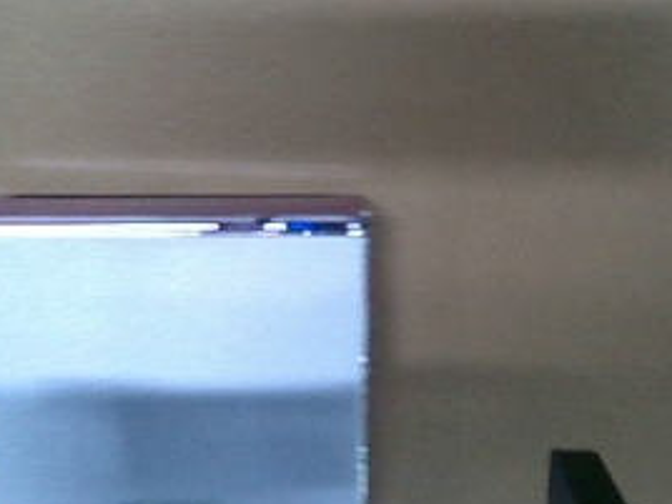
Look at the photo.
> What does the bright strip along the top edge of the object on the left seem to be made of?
Shiny metal or glossy plastic
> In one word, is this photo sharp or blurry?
Blurry
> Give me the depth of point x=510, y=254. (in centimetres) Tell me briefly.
The picture puts point x=510, y=254 at a depth of 18.9 cm.
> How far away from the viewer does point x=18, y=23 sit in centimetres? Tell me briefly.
The camera is separated from point x=18, y=23 by 17.6 cm.
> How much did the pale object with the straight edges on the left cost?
Can't tell from the photo.
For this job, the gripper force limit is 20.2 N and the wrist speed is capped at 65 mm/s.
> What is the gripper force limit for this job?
The gripper force limit is 20.2 N.
